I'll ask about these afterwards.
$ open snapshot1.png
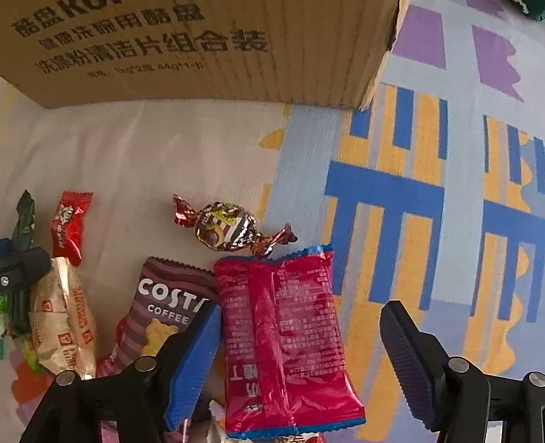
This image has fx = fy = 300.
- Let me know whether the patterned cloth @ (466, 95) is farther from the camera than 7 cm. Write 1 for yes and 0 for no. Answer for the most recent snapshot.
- 1
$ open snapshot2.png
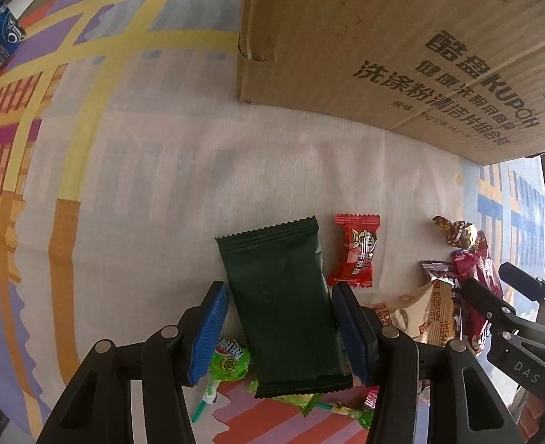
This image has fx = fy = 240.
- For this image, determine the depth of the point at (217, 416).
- Approx. 11 cm
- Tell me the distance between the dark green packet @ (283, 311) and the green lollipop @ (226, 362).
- Approx. 4 cm
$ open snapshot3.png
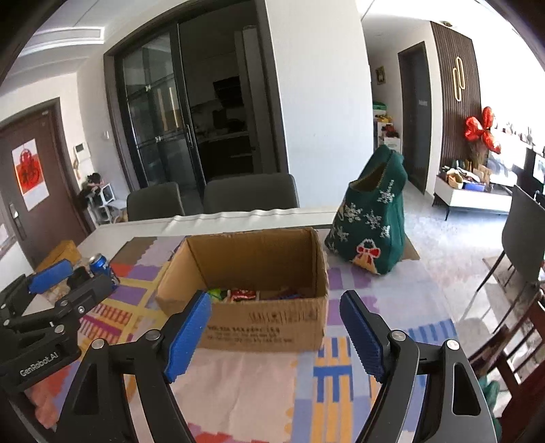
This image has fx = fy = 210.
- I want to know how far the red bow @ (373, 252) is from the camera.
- Approx. 38 cm
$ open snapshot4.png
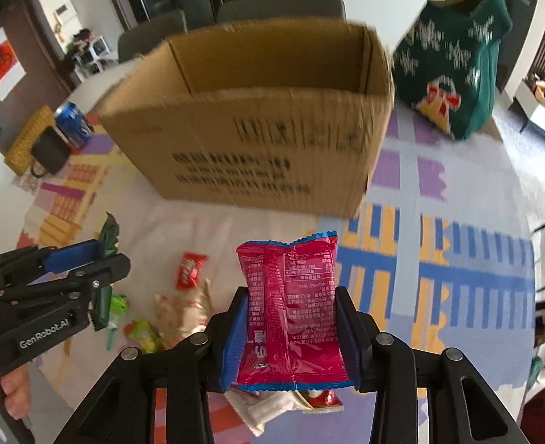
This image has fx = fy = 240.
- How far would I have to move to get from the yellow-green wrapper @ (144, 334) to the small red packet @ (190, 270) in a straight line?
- Approx. 9 cm
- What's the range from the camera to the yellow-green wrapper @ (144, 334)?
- Approx. 20 cm
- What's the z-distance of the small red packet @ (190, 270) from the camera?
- Approx. 23 cm
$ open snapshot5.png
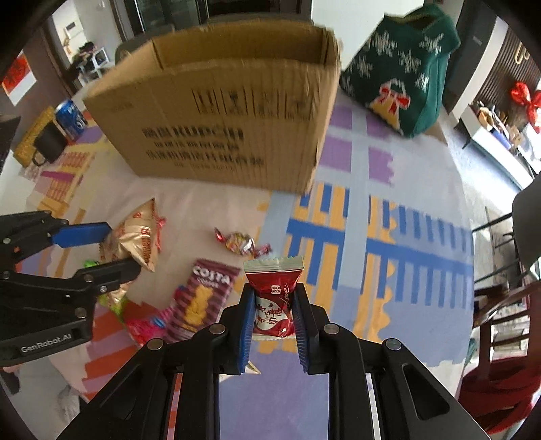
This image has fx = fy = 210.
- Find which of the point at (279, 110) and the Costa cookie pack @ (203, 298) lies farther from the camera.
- The Costa cookie pack @ (203, 298)
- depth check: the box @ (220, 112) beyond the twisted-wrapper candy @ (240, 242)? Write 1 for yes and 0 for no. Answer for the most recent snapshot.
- 0
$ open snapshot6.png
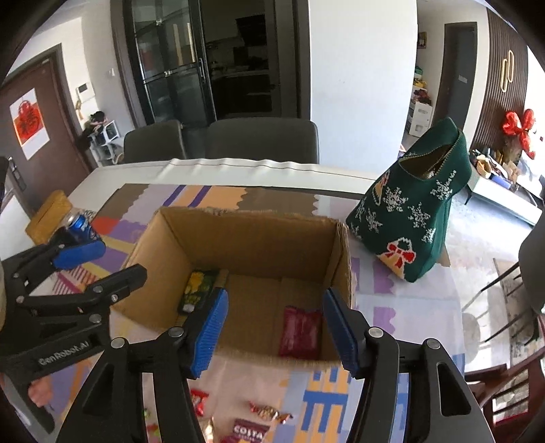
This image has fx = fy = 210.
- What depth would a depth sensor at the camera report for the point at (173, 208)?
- Approx. 24 cm
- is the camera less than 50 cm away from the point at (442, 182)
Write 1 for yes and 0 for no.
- 1
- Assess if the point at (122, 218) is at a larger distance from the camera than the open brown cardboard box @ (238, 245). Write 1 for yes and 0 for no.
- 1
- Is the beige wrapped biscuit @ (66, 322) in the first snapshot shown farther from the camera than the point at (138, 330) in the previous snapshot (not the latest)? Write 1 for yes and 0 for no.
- 0
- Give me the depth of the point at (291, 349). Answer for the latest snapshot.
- Approx. 24 cm
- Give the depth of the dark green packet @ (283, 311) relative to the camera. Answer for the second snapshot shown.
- Approx. 11 cm
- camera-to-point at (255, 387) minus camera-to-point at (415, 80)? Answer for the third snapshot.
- Approx. -175 cm
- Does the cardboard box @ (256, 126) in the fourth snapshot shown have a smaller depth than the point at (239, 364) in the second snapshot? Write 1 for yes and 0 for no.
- 0
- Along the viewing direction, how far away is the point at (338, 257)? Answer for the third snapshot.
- Approx. 48 cm
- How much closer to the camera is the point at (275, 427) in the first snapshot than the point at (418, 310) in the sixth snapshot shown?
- 18 cm
